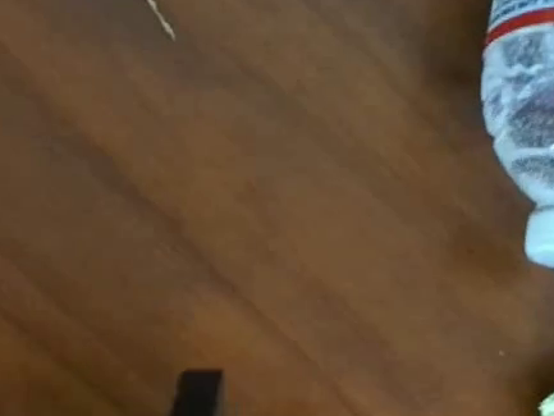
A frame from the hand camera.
- What's the camera's distance to pixel [109, 270], in cm?
= 26.5
- Range to pixel [85, 87], in cm?
= 27.3
- does the camera sit more than 20cm from pixel [224, 97]
(yes/no)
= Yes
- Pixel [479, 389] and pixel [394, 305]: distance, in cm?
= 3.8
